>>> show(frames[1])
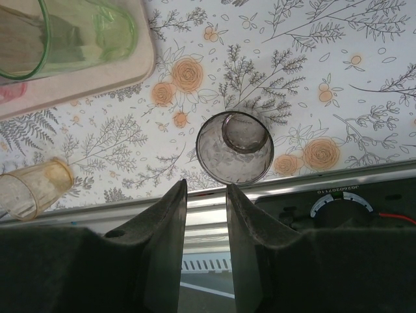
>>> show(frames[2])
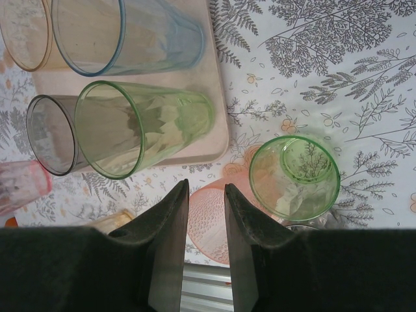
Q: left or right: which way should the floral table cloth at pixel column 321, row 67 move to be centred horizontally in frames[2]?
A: left
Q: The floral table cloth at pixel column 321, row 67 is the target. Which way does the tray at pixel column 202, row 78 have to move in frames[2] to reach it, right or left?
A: right
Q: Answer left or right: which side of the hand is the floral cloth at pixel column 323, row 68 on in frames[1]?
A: right
